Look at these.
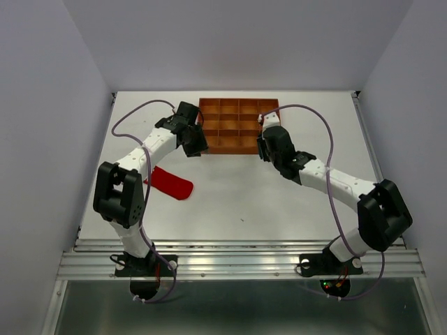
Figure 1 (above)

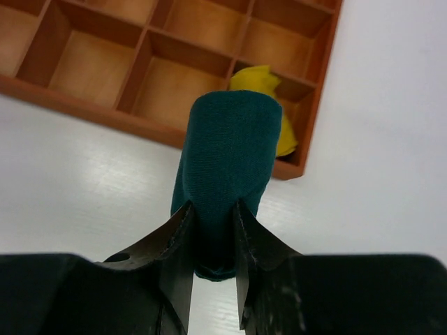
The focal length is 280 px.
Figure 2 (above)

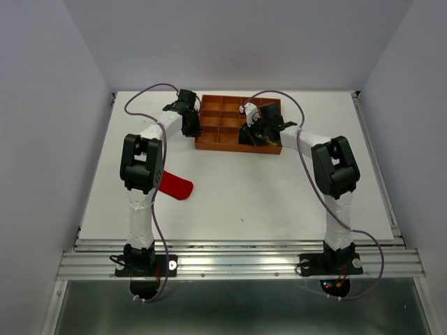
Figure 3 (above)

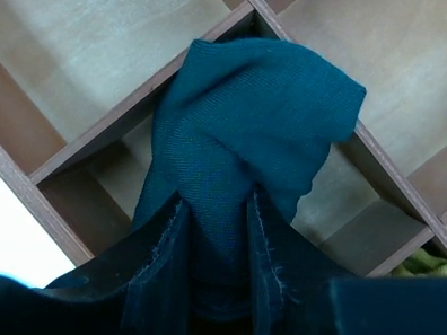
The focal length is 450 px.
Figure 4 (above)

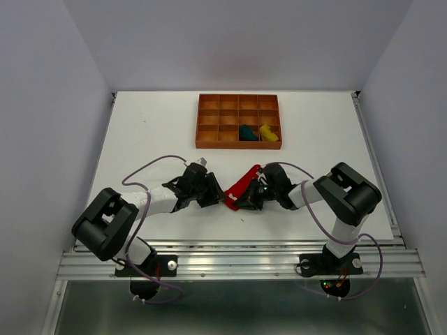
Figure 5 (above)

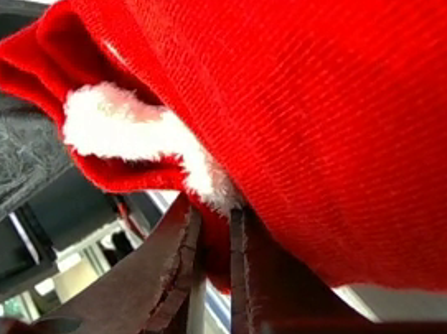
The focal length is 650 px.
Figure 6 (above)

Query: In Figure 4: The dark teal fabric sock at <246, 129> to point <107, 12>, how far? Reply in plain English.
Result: The dark teal fabric sock at <246, 129> and point <107, 12> are 8.1 cm apart.
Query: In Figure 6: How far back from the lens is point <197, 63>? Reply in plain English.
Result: The distance between the camera and point <197, 63> comes out to 9.9 cm.
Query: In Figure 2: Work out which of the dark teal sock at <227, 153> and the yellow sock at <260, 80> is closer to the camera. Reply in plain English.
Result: Comparing the dark teal sock at <227, 153> with the yellow sock at <260, 80>, the nearer to the camera is the dark teal sock.
